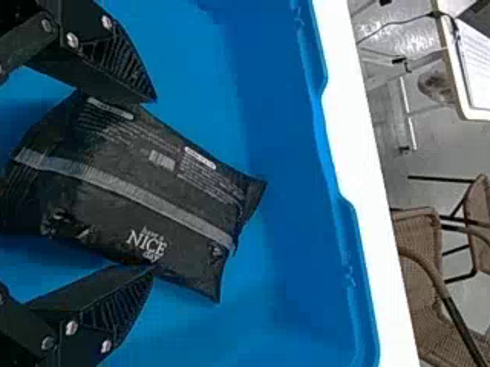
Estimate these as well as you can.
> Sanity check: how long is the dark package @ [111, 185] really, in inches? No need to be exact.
around 5 inches
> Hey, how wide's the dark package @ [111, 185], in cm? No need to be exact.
Maybe 8 centimetres.
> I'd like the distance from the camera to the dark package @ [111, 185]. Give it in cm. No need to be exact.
The depth is 17 centimetres.
